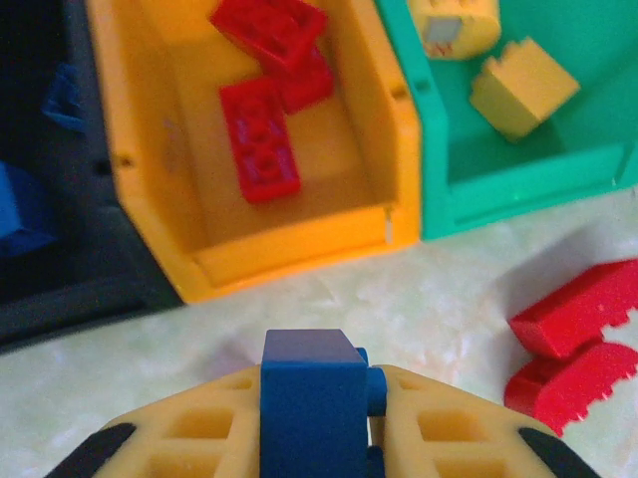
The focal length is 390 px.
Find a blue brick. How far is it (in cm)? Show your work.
Location: (311, 392)
Edges: (260, 403), (385, 403)
Span in pixels = 385 - 260 = 125 px
Actual span: about 2.3 cm
Depth = focal length * actual span / span in pixels = 390 * 2.3 / 125 = 7.2 cm
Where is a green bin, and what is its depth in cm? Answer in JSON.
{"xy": [538, 188], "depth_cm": 19.2}
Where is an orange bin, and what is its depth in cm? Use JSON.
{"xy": [289, 254], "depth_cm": 18.7}
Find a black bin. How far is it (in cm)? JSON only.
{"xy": [91, 295], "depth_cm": 18.0}
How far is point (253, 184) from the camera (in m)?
0.209
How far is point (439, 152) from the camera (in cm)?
16.5
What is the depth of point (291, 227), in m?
0.182
